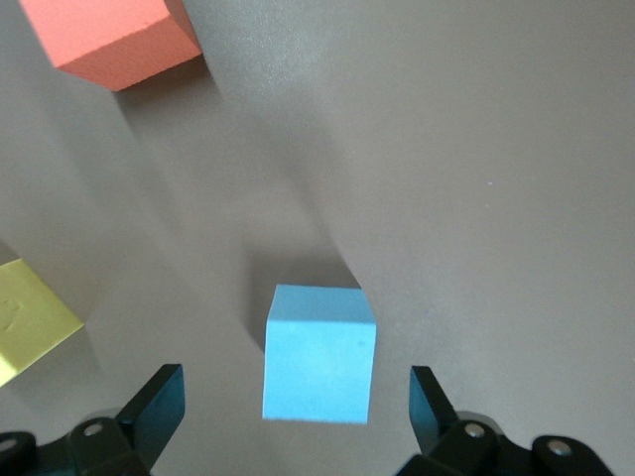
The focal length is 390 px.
### Does this frame include the blue block? (yes/no)
Yes.

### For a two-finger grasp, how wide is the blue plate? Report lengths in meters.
Not in this picture.

